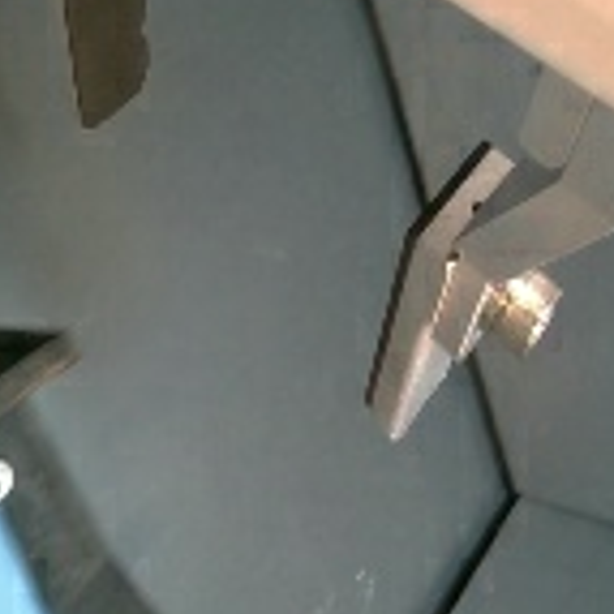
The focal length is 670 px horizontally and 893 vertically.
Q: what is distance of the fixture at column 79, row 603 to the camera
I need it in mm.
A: about 225 millimetres
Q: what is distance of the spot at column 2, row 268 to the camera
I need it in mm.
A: about 216 millimetres
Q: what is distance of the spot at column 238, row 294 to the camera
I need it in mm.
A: about 281 millimetres
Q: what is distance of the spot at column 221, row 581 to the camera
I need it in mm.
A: about 275 millimetres
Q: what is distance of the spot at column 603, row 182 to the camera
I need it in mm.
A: about 99 millimetres
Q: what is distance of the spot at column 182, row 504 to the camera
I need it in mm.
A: about 263 millimetres
